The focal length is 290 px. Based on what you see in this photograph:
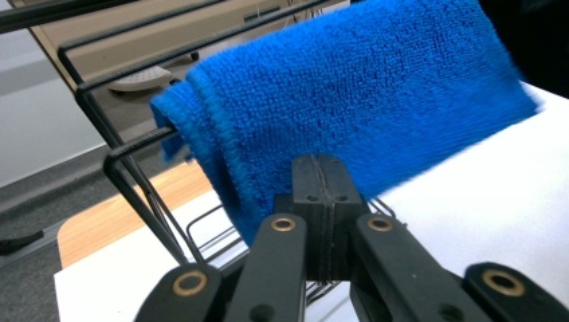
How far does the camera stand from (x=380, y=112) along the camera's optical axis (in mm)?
131

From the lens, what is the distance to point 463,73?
0.446 ft

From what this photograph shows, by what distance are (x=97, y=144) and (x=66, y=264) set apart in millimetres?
1095

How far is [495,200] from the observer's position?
377mm

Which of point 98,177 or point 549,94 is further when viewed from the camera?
point 98,177

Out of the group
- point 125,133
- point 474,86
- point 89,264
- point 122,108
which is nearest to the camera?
point 474,86

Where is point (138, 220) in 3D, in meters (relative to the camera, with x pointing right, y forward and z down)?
(-0.204, 0.405, 0.083)

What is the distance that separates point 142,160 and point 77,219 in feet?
3.332

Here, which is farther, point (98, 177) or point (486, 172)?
point (98, 177)

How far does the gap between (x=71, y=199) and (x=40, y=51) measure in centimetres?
57.6

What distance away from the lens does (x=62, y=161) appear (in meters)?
1.231

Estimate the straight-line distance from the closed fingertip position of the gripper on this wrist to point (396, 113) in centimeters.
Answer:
5.4

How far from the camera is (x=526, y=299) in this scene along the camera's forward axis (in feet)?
0.161

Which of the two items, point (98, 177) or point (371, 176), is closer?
point (371, 176)

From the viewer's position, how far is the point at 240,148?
11.1 cm

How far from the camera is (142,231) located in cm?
37.4

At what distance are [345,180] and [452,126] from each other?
79 millimetres

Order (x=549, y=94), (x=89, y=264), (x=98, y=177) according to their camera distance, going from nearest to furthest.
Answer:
(x=89, y=264) < (x=549, y=94) < (x=98, y=177)

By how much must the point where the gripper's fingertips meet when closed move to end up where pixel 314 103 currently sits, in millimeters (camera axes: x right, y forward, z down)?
(3, 7, -31)

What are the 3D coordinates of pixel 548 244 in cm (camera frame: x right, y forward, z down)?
(30.2, 33.2, 9.6)

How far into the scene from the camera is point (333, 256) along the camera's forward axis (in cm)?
8.0

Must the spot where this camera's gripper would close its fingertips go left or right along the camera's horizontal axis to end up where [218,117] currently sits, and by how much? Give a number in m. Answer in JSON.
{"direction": "left", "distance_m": 0.034}

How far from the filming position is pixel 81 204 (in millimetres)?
1182

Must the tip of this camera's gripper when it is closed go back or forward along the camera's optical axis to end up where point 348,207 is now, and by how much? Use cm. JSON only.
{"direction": "back", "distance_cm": 3.7}

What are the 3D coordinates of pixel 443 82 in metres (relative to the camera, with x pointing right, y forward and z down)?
(0.074, 0.135, -0.037)

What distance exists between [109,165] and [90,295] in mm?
314

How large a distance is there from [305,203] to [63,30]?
1314mm
